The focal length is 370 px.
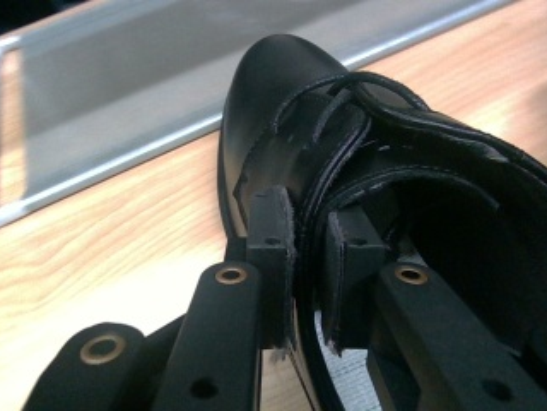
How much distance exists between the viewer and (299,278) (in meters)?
0.091

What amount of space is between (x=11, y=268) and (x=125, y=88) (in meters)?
0.173

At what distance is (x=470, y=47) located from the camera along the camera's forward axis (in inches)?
11.15

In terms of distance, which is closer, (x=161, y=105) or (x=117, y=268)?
(x=117, y=268)

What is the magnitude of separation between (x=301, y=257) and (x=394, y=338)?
3.0cm

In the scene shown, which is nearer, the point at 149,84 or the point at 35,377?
the point at 35,377

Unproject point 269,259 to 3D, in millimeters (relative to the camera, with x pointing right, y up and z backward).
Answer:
(-1, -12, -80)

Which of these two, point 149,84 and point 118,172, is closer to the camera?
point 118,172

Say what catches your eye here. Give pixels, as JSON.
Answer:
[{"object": "shoe", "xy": [288, 77]}]

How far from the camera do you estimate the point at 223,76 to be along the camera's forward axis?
30.8cm

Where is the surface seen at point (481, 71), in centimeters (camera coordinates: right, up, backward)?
(14.8, 9.6, -26.7)

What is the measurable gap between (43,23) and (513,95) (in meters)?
0.482

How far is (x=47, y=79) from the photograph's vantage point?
0.349m

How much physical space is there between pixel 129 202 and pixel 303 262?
0.185 m

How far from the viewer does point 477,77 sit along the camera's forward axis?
263mm

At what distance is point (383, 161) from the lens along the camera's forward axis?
9.6 cm

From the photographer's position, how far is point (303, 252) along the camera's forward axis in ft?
0.299

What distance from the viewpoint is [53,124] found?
1.008ft
